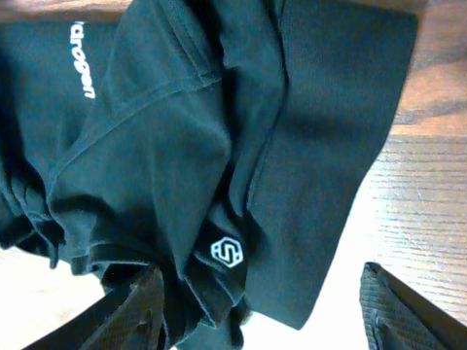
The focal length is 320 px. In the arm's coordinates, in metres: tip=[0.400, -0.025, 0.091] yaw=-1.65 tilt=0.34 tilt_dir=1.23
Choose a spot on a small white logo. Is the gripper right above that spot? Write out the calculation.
Small white logo: at (228, 254)
Spot straight below the gripper: (312, 185)
Offset right in the image ~ -0.041 m
Offset up in the image ~ -0.039 m
Image right, in the arm's axes = (cos(yaw), sin(yaw)) = (cos(-1.65), sin(-1.65)) = (-0.079, -0.997)
Image up, in the arm's axes = (-sin(yaw), cos(yaw)) = (0.997, -0.079)
Move = offset right * image right + offset up * image up = -0.041 * (-0.079, -0.997) + (-0.039) * (0.997, -0.079) = (-0.036, 0.044) m
New position = tip + move = (0.400, -0.025) + (-0.036, 0.044) = (0.364, 0.019) m
Distance to move = sqrt((-0.036)**2 + 0.044**2) = 0.057 m
Lined up (within 0.02 m)? 0.057 >= 0.02, so no
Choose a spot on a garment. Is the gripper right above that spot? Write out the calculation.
Garment: at (169, 135)
Spot straight below the gripper: (312, 185)
Offset right in the image ~ -0.084 m
Offset up in the image ~ 0.022 m
Image right, in the arm's axes = (cos(yaw), sin(yaw)) = (cos(-1.65), sin(-1.65)) = (-0.079, -0.997)
Image up, in the arm's axes = (-sin(yaw), cos(yaw)) = (0.997, -0.079)
Move = offset right * image right + offset up * image up = -0.084 * (-0.079, -0.997) + 0.022 * (0.997, -0.079) = (0.029, 0.082) m
New position = tip + move = (0.400, -0.025) + (0.029, 0.082) = (0.429, 0.057) m
Distance to move = sqrt(0.029**2 + 0.082**2) = 0.087 m
Lined up (within 0.02 m)? 0.087 >= 0.02, so no
